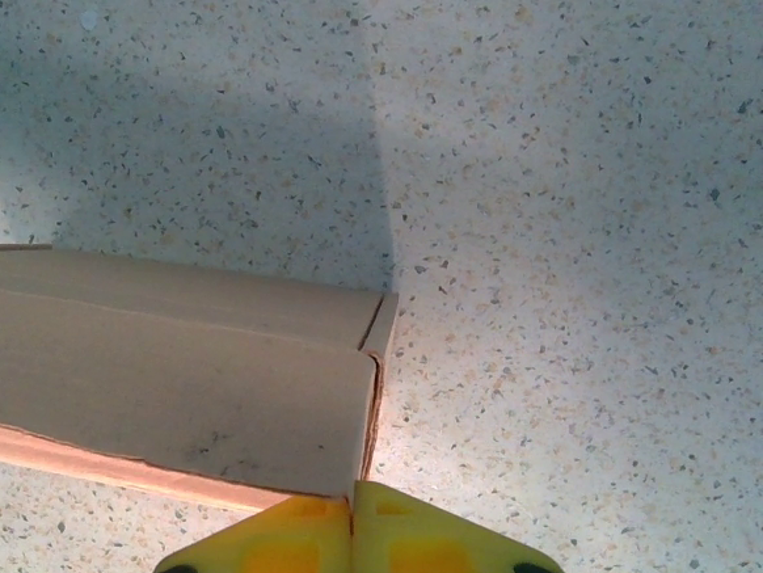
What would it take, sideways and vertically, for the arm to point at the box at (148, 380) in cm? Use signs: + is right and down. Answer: [-4.1, -1.5]
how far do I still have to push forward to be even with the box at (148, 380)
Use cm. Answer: 2.0
